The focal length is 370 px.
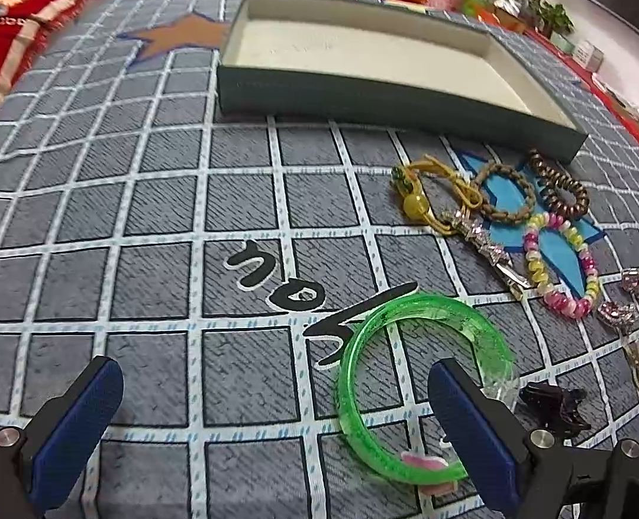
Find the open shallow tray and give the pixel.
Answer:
(387, 110)

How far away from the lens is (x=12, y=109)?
7.86 inches

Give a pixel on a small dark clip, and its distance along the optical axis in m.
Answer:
(552,403), 0.127 m

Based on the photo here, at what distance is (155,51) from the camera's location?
265 millimetres

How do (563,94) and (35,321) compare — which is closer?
(35,321)

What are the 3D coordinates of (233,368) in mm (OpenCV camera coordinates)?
(-31, 40, 126)

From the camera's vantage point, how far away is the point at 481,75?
320 mm

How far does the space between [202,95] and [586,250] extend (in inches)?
10.82

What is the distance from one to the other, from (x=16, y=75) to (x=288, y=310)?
3.548 feet

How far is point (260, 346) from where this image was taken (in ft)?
0.435

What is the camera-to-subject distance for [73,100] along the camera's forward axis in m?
0.212

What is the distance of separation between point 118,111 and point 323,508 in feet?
0.824

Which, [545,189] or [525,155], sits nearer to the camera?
[545,189]

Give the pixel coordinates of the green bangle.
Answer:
(422, 371)

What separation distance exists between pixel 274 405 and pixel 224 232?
0.262ft

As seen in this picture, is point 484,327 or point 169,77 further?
point 169,77

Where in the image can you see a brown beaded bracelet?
[559, 187]

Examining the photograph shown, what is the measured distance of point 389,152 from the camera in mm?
213

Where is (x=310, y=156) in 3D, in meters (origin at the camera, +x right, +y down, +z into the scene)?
(-0.004, -0.057, 0.198)

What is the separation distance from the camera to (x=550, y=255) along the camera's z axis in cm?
18.7

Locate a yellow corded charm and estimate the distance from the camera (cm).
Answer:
(418, 200), 17.8 cm

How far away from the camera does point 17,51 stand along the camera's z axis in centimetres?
62.1

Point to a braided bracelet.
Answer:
[506, 200]
